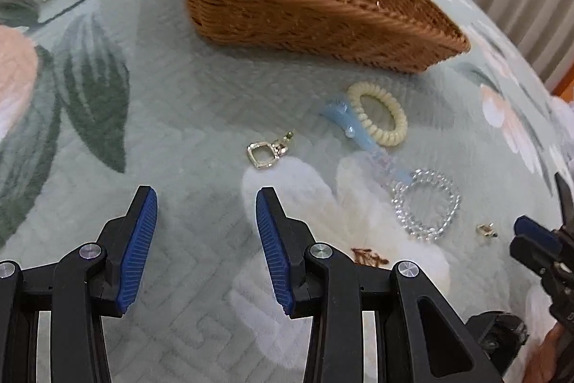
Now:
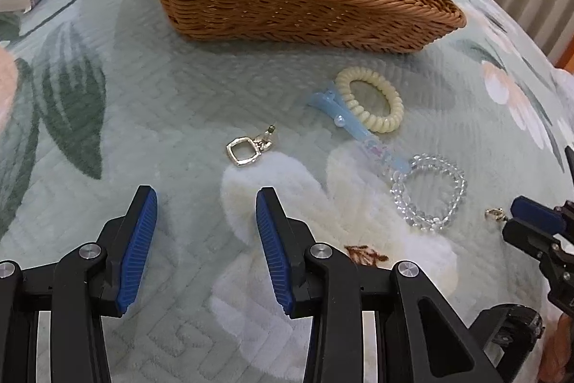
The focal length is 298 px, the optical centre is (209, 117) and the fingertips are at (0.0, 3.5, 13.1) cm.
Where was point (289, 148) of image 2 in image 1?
[303, 154]
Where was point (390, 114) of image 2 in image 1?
[395, 129]
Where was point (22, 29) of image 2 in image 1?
[41, 16]
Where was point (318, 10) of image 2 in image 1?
[337, 26]
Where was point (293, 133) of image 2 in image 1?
[306, 140]
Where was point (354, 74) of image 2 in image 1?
[364, 89]
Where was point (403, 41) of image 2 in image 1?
[409, 61]
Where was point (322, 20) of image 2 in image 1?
[337, 36]
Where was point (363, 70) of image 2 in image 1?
[372, 85]
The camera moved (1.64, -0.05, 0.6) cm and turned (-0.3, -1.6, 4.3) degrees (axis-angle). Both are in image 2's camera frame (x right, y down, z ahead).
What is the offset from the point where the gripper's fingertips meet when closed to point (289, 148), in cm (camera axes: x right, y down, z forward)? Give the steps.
Match in image 1: (303, 154)
Lens distortion: small
Without the rotation = (303, 154) rotated by (0.3, 1.6, -4.3) degrees = (315, 145)
Disparity in x = 315 − 289 = 26 px
Pixels from centre = 315 − 209 = 106 px
Depth = (focal length × move right − pixels from centre × move ahead) ÷ disparity = (298 × 1.64 − 106 × 0.6) ÷ 26 = (488.72 − 63.6) ÷ 26 = 425.12 ÷ 26 = 16.4 cm
Right of the camera = (x − centre x) × depth ÷ focal length = (289 − 209) × 16.4 ÷ 298 = 4.4 cm
Down from the camera = (y − centre y) × depth ÷ focal length = (148 − 117) × 16.4 ÷ 298 = 1.7 cm
Offset = (right, down, depth) − fingertips = (4.4, 1.7, 16.4) − (0.0, 3.5, 13.1) = (4.4, -1.8, 3.3) cm
Between the fingers? no
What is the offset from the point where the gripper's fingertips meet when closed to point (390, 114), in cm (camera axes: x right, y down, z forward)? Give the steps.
Match in image 1: (395, 129)
Lens distortion: too large to triangulate
Estimated depth ≈ 17.0 cm
Right of the camera ≈ 12.0 cm
Down from the camera ≈ -0.2 cm
Offset = (right, down, depth) − fingertips = (12.0, -0.2, 17.0) − (0.0, 3.5, 13.1) = (12.0, -3.7, 3.9) cm
Between the fingers? no
